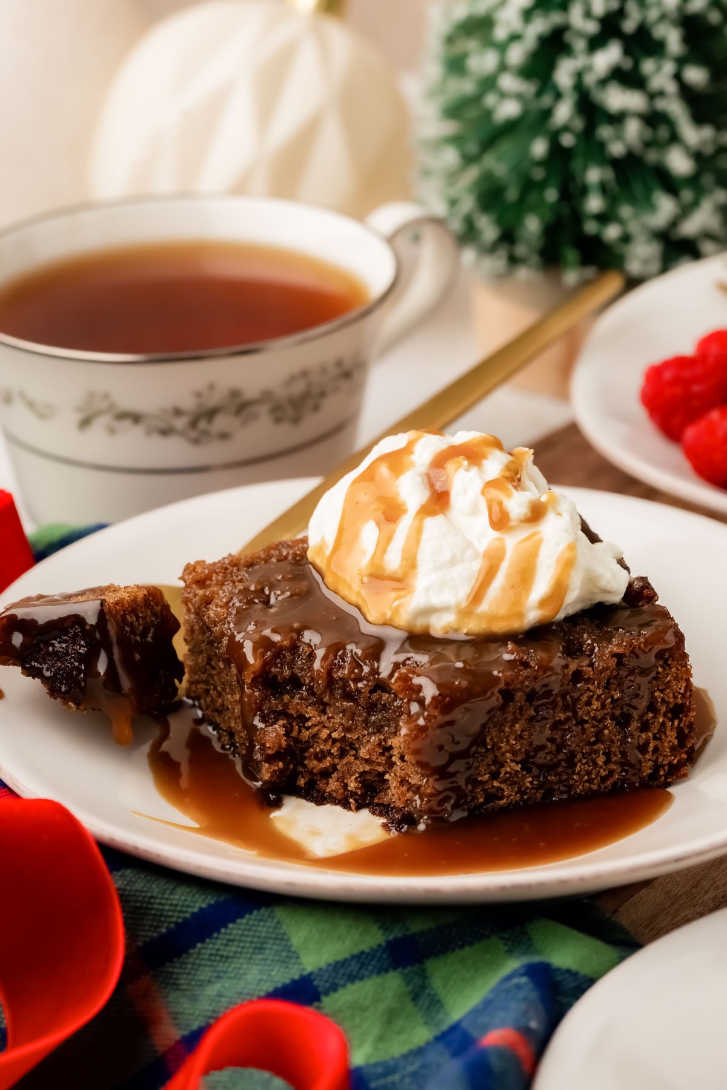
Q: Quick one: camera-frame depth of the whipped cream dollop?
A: 11.8 inches
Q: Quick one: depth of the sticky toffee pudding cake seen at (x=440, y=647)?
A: 11.6 inches
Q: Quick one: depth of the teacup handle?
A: 18.6 inches
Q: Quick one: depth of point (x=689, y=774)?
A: 11.9 inches
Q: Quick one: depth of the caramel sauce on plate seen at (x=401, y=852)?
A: 11.3 inches
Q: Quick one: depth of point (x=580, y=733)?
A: 11.8 inches
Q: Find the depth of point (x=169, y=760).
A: 12.2 inches
